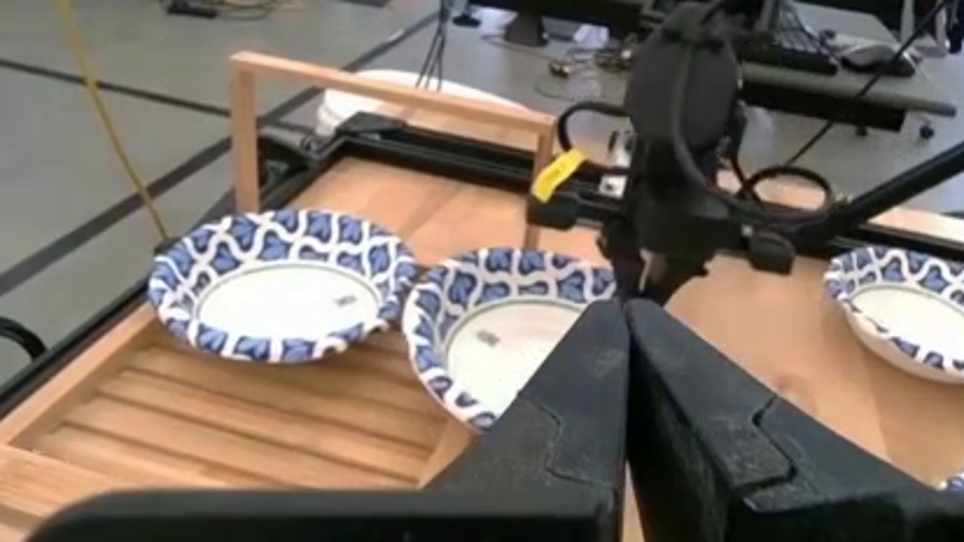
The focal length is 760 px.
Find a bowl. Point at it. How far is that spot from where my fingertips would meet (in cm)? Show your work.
Where the fingertips would meet: at (632, 341), depth ≈ 11.0 cm
Bowl: at (278, 283), depth ≈ 56.3 cm
Forward = object depth − fingertip depth = 56.3 − 11.0 = 45.3 cm
Right of the fingertips ≈ -22.1 cm
Down from the fingertips ≈ 3.7 cm
Distance = √(forward² + right² + down²) = √(45.3² + (-22.1)² + 3.7²) = 50.5 cm
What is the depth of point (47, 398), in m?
0.440
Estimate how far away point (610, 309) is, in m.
0.103
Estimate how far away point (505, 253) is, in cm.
58.3
